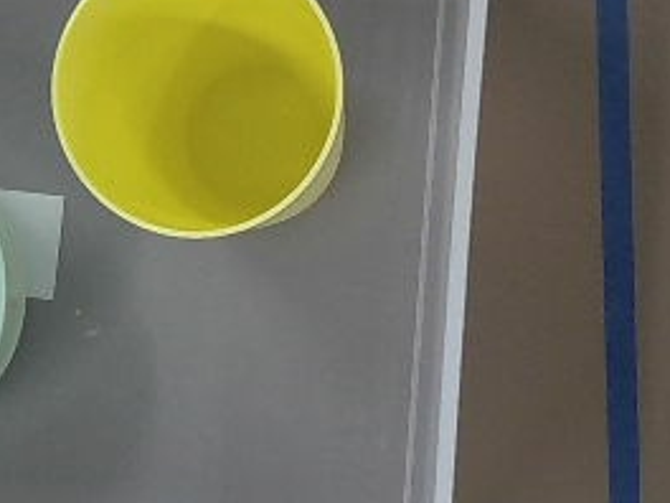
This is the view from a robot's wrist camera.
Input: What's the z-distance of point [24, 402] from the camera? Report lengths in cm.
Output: 39.8 cm
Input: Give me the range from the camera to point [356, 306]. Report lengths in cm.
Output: 38.6 cm
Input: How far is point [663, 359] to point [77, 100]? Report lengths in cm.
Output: 19.5 cm
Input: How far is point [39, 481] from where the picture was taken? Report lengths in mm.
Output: 396 mm
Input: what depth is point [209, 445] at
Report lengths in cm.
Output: 38.9 cm
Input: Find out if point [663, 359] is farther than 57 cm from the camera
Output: No
